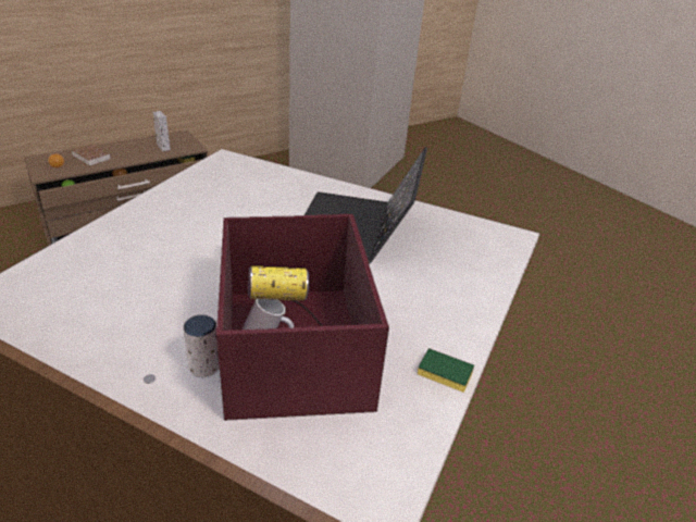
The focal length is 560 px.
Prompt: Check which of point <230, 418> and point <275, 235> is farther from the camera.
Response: Point <275, 235> is further.

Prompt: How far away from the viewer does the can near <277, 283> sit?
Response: 1125 mm or so.

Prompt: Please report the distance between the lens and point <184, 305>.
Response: I'd say 1335 mm.

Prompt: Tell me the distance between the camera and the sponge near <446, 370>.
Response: 1184 mm or so.

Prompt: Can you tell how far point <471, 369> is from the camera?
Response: I'd say 1192 mm.

